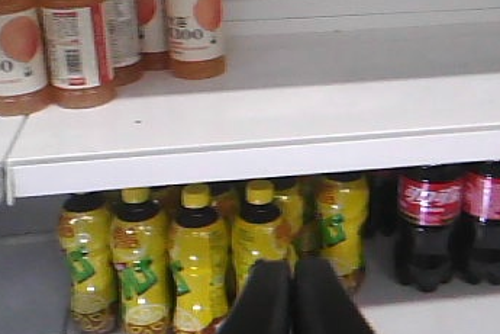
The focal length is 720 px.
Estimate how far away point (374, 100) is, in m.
0.74
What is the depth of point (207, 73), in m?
0.81
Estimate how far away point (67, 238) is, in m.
0.80
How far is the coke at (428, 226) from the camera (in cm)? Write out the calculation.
Actual size ≈ 6.3 cm
Edges: (399, 225), (451, 228)
Size in the image = √((451 - 399)² + (228 - 225)²) = 52 px
Depth = focal length × actual size / size in the image = 720 × 6.3 / 52 = 87.2 cm
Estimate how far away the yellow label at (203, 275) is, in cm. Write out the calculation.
Actual size ≈ 5.7 cm
Edges: (173, 275), (225, 275)
Size in the image = 225 - 173 = 52 px
Depth = focal length × actual size / size in the image = 720 × 5.7 / 52 = 78.9 cm
